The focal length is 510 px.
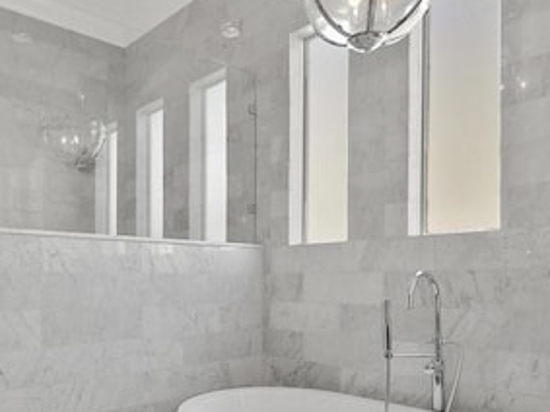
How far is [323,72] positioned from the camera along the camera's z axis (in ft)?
10.6

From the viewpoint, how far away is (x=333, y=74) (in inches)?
125

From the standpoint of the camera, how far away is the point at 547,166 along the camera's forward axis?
2.18 metres

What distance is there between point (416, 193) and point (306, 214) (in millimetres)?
735

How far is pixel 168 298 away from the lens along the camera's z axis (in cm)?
257

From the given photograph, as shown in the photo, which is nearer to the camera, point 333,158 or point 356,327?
point 356,327

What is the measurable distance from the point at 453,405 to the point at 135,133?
2.14m

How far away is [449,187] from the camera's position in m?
2.60

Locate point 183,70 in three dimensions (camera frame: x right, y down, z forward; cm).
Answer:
(-59, -82, 329)

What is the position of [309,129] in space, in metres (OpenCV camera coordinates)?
(0.19, -0.44, 3.23)

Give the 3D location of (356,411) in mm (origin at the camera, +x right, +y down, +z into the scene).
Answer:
(364, 945, 2299)

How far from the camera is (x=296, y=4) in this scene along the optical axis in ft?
10.5

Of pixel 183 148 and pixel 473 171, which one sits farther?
pixel 183 148

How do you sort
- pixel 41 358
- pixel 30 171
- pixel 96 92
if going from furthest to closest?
pixel 96 92 → pixel 30 171 → pixel 41 358

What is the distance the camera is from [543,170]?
2.19 meters

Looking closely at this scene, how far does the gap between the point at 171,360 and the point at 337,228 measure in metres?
1.21

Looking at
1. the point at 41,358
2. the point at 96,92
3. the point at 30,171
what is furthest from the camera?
the point at 96,92

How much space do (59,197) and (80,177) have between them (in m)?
0.18

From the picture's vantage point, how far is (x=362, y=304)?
2.65 meters

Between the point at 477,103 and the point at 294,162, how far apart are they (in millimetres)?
1018

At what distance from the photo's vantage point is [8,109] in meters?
2.58

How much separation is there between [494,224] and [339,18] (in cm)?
127

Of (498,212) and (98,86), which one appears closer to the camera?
(498,212)
